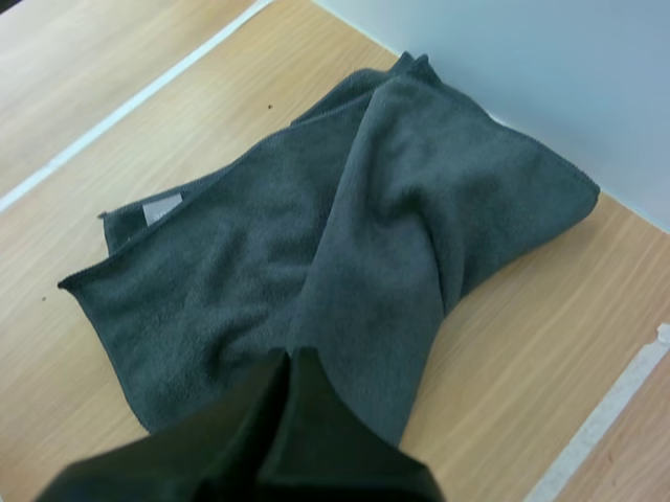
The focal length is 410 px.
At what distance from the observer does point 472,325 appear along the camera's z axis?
277 mm

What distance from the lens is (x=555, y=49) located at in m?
0.247

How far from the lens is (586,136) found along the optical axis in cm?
27.7

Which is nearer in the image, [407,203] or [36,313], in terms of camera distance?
[407,203]

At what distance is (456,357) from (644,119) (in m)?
0.183

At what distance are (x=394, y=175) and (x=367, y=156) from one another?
0.022 metres

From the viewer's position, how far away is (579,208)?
0.848ft

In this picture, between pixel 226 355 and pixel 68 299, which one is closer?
pixel 226 355

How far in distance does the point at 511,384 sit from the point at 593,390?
50mm

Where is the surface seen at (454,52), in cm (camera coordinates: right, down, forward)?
(8.9, -15.7, 31.3)

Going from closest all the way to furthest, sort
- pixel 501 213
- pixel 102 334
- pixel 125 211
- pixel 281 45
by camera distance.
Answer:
pixel 501 213
pixel 102 334
pixel 125 211
pixel 281 45

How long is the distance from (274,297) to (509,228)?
15.9 centimetres

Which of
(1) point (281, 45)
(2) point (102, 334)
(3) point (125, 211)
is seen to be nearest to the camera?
(2) point (102, 334)

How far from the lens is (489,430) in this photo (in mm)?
253

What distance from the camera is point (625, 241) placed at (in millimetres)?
286

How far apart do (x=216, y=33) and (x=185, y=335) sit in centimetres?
30.3

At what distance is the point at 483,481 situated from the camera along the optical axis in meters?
0.244

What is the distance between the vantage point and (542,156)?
0.860ft

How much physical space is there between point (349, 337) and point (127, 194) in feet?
0.769

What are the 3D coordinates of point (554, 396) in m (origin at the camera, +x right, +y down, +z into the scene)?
(0.137, 0.091, 0.257)

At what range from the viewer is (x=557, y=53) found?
0.248 m

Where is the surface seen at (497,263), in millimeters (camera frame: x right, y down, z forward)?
(102, 6, 262)

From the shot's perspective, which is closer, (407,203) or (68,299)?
(407,203)
